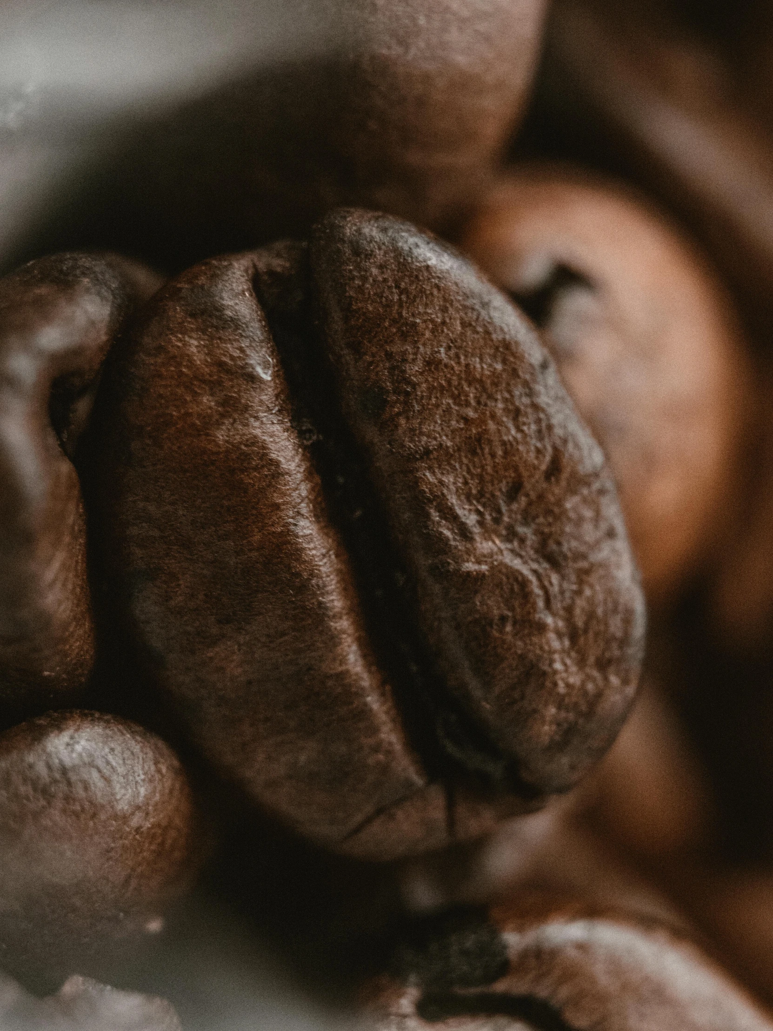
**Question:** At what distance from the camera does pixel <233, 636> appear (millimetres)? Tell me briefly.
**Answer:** Pixel <233, 636> sits 24 millimeters from the camera.

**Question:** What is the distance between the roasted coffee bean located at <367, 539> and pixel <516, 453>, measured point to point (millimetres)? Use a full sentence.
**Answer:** A string stretched from the roasted coffee bean located at <367, 539> to pixel <516, 453> would measure 3 millimeters.

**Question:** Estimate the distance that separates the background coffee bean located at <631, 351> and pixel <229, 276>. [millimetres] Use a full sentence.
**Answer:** Pixel <229, 276> lies at a distance from the background coffee bean located at <631, 351> of about 11 millimeters.

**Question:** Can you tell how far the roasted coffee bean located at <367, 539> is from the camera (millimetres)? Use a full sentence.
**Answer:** The roasted coffee bean located at <367, 539> is at a depth of 25 millimeters.

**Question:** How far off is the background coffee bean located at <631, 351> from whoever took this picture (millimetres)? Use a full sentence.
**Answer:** The distance between the camera and the background coffee bean located at <631, 351> comes out to 31 millimeters.

